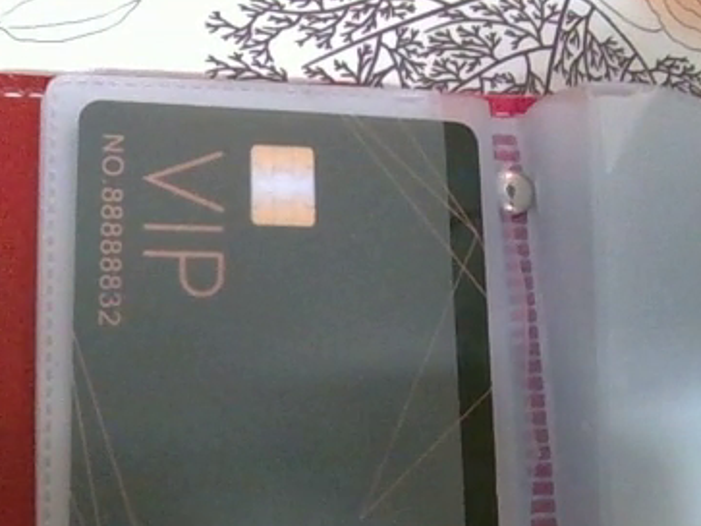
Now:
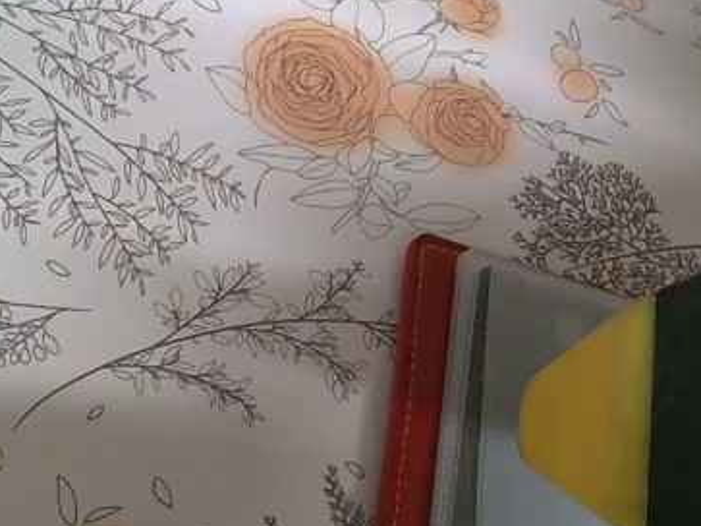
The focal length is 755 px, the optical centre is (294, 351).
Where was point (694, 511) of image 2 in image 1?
moved
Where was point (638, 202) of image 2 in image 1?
out of view
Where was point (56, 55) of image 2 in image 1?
out of view
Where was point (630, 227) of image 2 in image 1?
out of view
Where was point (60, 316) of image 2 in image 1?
out of view
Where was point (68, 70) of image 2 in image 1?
out of view
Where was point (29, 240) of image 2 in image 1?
out of view
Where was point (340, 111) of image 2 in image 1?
out of view
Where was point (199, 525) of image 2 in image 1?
out of view
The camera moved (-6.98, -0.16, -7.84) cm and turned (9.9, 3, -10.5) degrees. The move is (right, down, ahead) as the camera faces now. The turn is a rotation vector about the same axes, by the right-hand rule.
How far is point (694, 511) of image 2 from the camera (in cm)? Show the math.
Match in image 1: it moved, so can't triangulate
Depth ≈ 10.0 cm
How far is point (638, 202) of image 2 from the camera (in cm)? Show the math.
Match in image 1: out of view, so can't triangulate
Depth ≈ 21.2 cm
